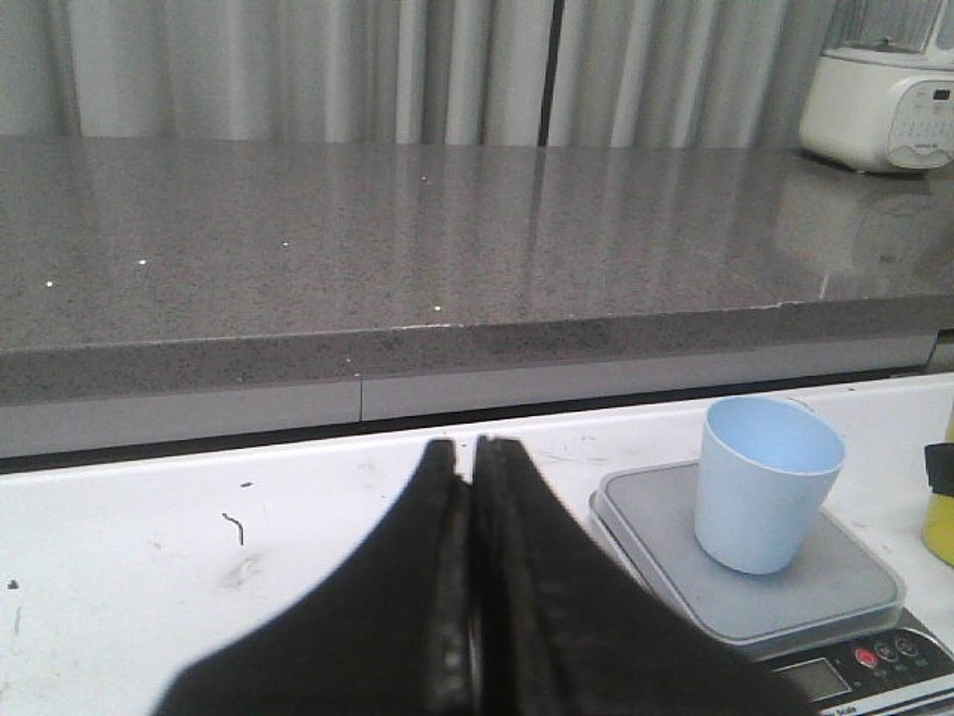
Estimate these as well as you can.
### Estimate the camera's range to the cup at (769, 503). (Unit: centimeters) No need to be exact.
39 cm or so.

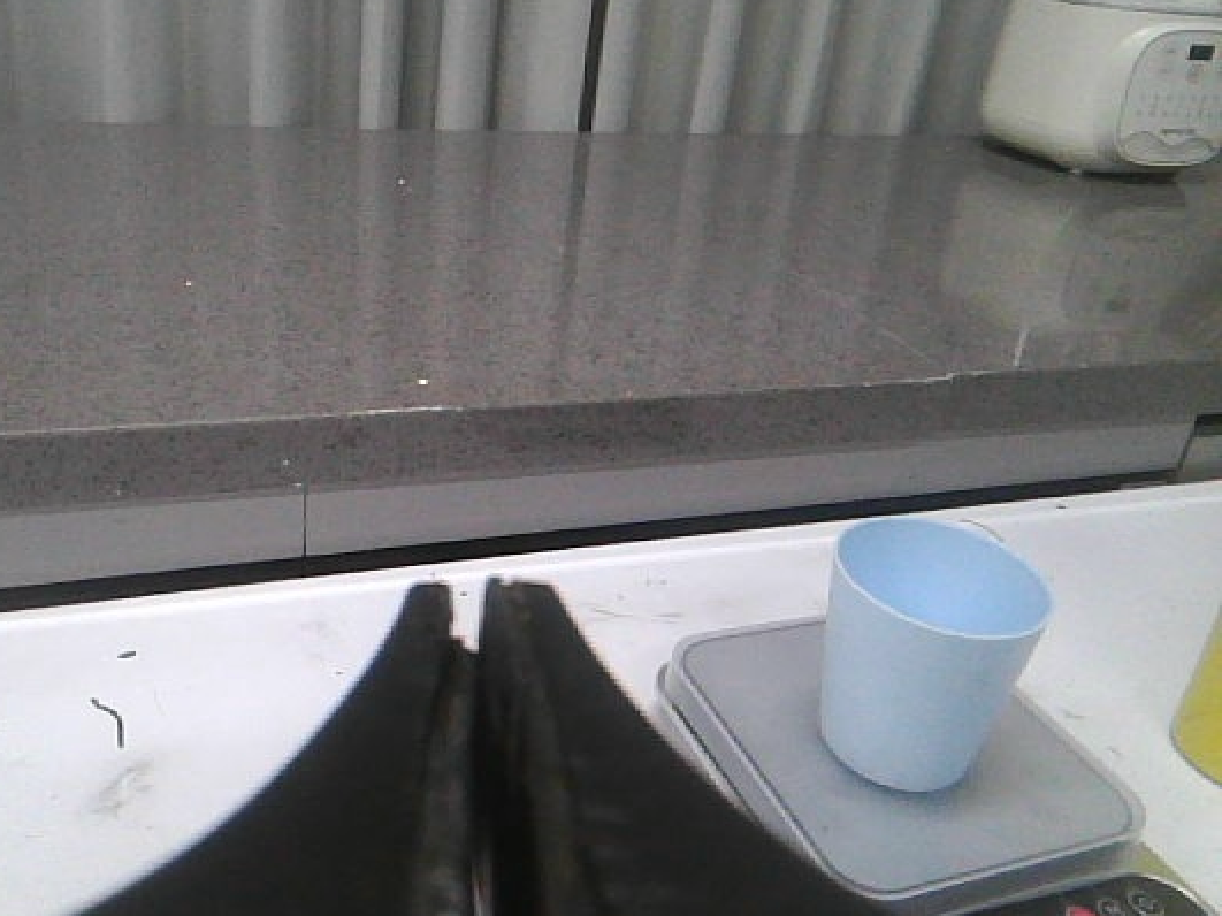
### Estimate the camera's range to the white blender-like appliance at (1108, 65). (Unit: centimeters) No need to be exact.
113 cm or so.

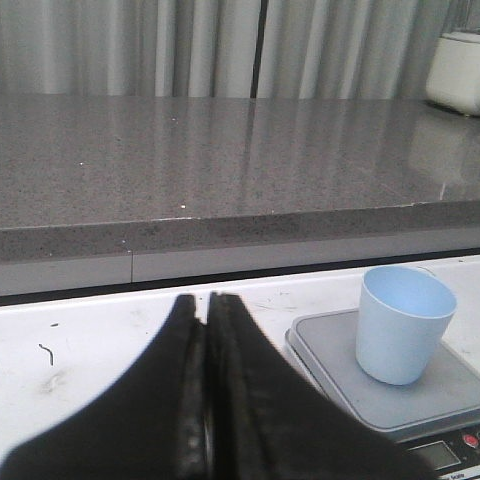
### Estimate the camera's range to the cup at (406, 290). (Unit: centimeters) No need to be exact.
44 cm or so.

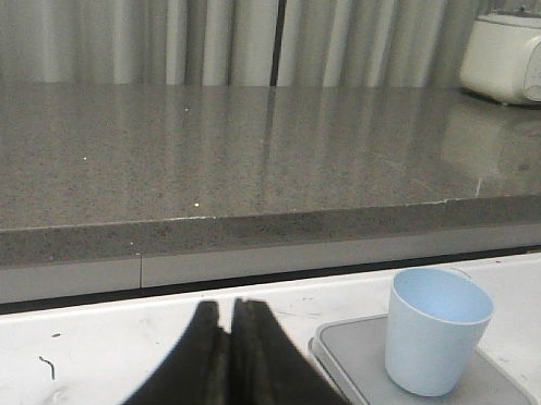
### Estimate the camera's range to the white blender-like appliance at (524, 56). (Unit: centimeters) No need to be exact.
113 cm or so.

